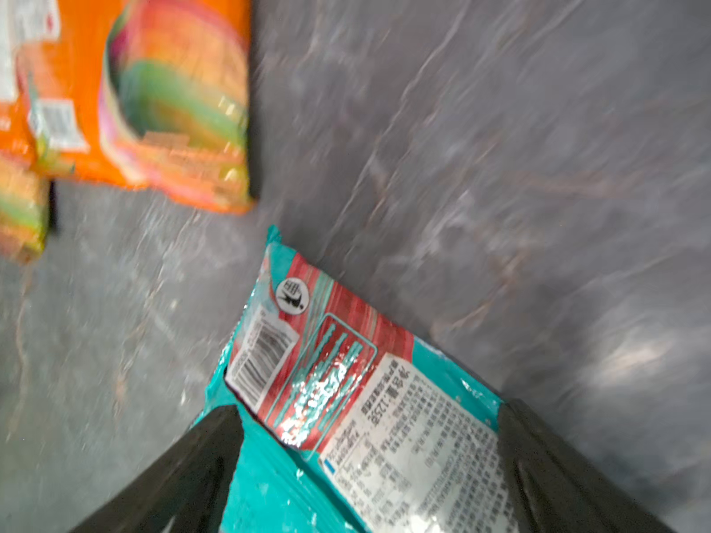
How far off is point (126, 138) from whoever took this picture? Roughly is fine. 12 cm
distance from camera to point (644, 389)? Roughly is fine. 8 cm
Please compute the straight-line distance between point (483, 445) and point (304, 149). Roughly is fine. 11 cm
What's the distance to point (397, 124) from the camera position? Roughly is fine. 10 cm
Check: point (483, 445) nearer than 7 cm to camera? no
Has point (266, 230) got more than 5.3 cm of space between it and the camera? yes
